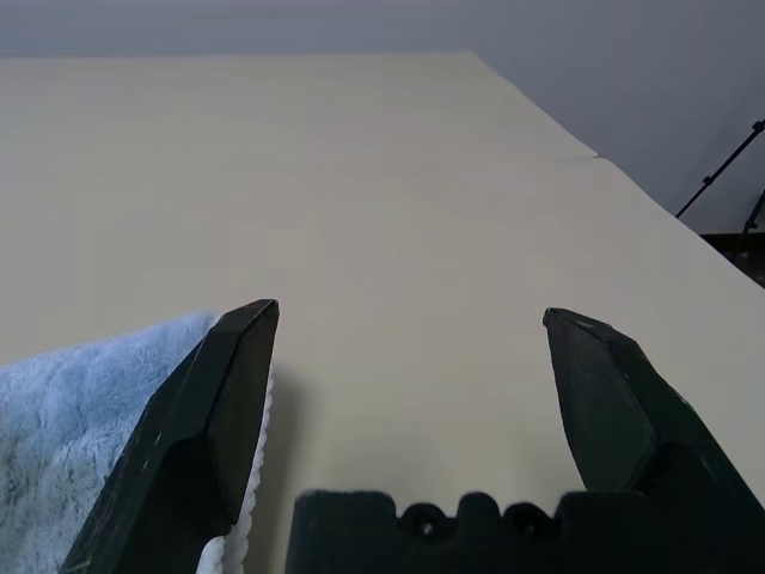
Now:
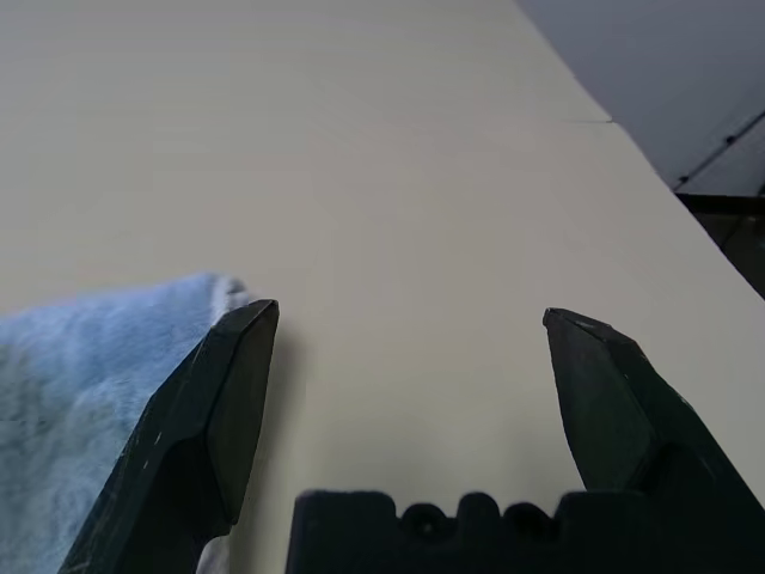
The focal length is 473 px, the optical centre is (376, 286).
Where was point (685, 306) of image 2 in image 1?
[709, 321]
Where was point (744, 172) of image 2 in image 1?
[726, 210]
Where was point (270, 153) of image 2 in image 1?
[264, 203]
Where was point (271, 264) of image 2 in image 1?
hidden
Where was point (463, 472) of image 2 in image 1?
hidden
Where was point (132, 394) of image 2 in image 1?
[117, 445]
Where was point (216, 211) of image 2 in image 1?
[211, 259]
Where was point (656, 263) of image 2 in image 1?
[670, 281]
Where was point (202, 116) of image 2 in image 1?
[195, 174]
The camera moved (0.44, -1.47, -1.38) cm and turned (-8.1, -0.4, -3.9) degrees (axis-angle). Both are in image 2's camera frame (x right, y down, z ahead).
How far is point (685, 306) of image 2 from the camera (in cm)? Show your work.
In image 1: (709, 321)
Lens distortion: small
With the camera's turn undone = (709, 321) rotated by (8.1, 0.4, 3.9) degrees = (712, 277)
Parallax in y = 277 - 306 = -29 px
Pixels from centre = 277 - 286 = -9 px
Depth = (focal length * move down - pixels from centre * move ahead) / parallax = (473 * (-1.47) - (-9) * (-1.38)) / (-29) = (-695.31 - 12.42) / (-29) = -707.73 / (-29) = 24.4 cm
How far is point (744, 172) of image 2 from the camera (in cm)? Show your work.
In image 1: (726, 210)
Lens distortion: small
With the camera's turn undone = (726, 210) rotated by (8.1, 0.4, 3.9) degrees = (749, 164)
Parallax in y = 164 - 172 = -8 px, too small to triangulate
Estimated depth ~ 122.6 cm
